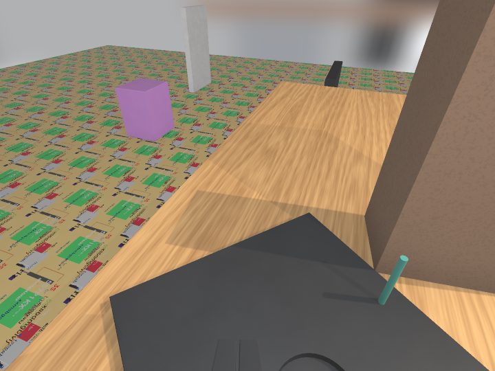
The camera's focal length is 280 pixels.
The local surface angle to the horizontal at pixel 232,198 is 0°.
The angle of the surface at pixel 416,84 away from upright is 0°.
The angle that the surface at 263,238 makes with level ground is 0°.
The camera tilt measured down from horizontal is 36°.
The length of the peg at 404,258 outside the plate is 0.05 m.
